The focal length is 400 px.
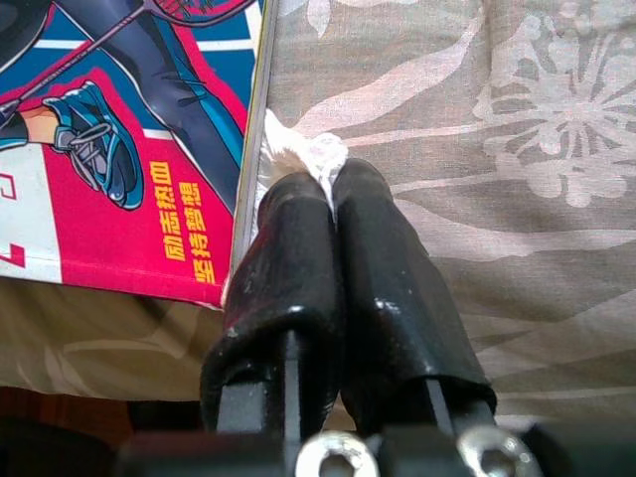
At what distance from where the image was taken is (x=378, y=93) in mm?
118

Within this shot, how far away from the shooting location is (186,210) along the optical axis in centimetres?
11.8

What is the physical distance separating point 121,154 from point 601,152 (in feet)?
0.460

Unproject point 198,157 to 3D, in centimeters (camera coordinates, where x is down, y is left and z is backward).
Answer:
(-2.3, 3.5, -11.7)

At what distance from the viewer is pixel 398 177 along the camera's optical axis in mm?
116

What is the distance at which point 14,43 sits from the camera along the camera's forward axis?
4.87 inches

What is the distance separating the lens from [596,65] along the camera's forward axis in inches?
4.44

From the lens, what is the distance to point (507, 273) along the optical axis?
0.118m

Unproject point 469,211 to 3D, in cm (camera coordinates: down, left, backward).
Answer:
(-0.8, -4.4, -11.7)

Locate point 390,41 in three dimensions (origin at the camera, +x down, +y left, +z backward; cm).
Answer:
(-5.8, -2.2, -11.8)

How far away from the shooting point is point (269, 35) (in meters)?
0.118

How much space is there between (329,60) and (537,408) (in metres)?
0.128

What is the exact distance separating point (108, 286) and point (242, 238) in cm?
4.6

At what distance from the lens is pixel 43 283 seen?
0.466 feet

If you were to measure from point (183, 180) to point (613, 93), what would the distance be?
0.412 feet

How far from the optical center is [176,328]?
0.140m

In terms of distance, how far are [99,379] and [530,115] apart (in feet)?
0.598
